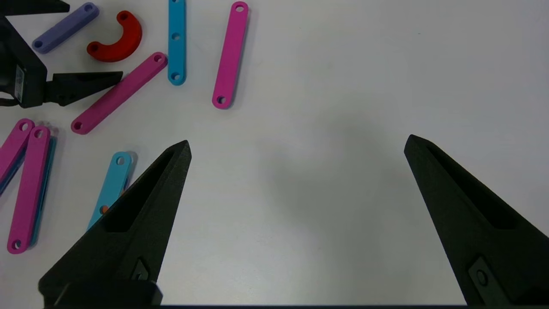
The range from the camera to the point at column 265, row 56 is 0.315 meters.
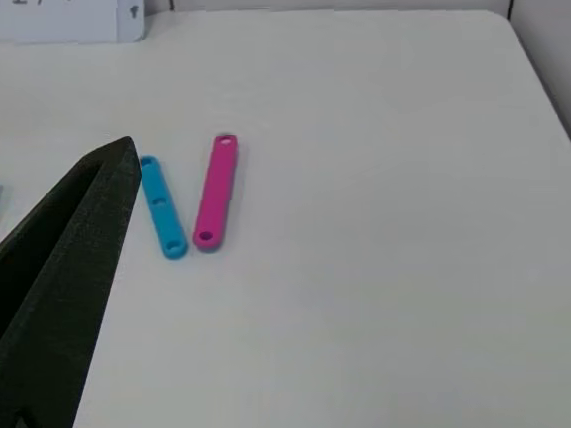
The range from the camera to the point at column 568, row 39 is 0.604 meters.
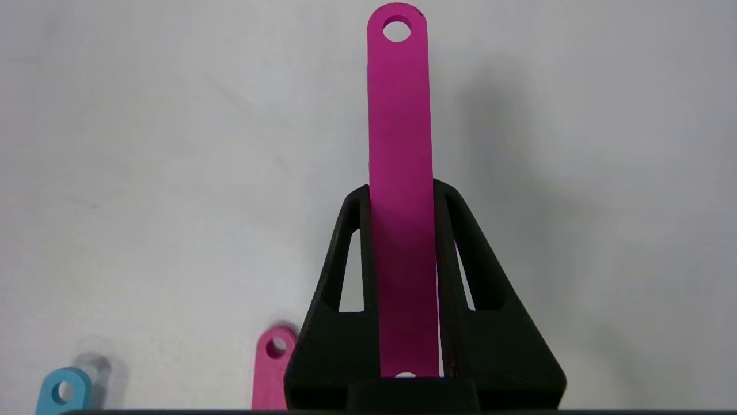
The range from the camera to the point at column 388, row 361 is 0.119 meters.
